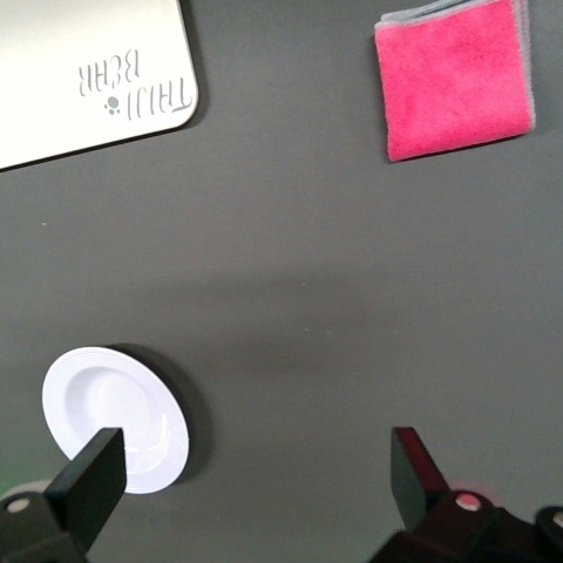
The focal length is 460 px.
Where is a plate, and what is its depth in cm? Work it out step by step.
Position in the image: (96, 387)
Endpoints: (46, 376), (187, 458)
Size in the image = √((187 - 46)² + (458 - 376)²) = 163 px
True size ≈ 21.8 cm
Distance = focal length · true size / size in the image = 460 · 21.8 / 163 = 61.5 cm
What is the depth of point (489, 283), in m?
0.44
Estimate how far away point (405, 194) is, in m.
0.44
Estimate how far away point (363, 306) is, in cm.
48.6
